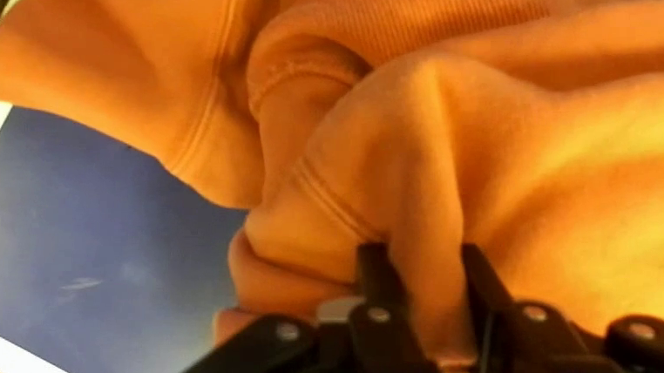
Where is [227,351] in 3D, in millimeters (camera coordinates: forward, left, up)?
(112, 19, -30)

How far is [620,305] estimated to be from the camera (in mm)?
161

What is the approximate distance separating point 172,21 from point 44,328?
0.560 ft

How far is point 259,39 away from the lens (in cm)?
22.1

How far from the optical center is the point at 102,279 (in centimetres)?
30.0

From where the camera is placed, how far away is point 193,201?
28.9 cm

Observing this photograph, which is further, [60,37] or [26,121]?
[26,121]

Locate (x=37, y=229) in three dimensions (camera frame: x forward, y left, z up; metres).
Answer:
(0.290, 0.137, -0.020)

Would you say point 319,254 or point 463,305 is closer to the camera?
point 463,305

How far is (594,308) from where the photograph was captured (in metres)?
0.160

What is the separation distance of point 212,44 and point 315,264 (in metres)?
0.110

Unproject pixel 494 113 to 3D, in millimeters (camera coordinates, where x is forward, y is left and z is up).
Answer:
(158, -39, 17)

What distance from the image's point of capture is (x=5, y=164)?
279 millimetres

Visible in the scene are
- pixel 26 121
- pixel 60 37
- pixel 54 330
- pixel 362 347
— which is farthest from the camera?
pixel 54 330

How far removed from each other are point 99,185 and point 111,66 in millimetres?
75

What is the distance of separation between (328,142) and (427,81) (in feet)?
0.095

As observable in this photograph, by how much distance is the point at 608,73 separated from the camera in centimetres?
17.5

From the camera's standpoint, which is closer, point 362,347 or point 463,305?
point 362,347

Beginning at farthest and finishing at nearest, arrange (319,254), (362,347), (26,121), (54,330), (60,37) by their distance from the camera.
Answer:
(54,330) → (26,121) → (60,37) → (319,254) → (362,347)

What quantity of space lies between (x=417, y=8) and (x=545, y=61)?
0.158 feet

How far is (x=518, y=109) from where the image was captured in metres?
0.157

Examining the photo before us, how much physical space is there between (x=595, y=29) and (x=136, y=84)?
0.151 m

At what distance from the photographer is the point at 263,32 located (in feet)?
0.722
